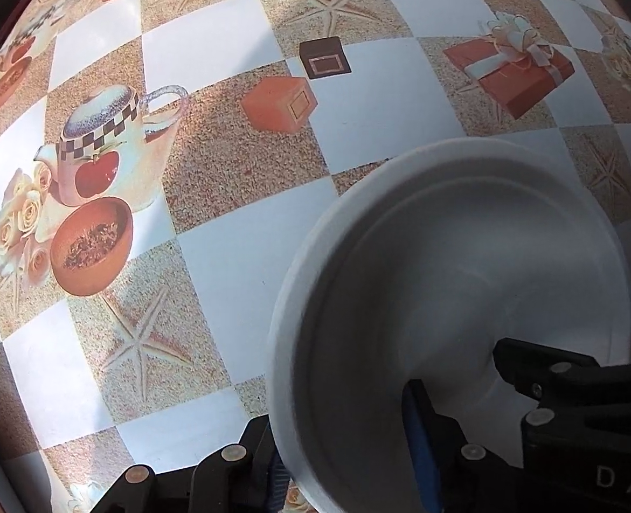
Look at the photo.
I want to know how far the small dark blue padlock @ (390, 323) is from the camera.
This image doesn't seem to have a small dark blue padlock in it.
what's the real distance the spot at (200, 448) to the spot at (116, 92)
around 296 mm
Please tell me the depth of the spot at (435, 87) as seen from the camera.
around 232 mm
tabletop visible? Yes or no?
yes
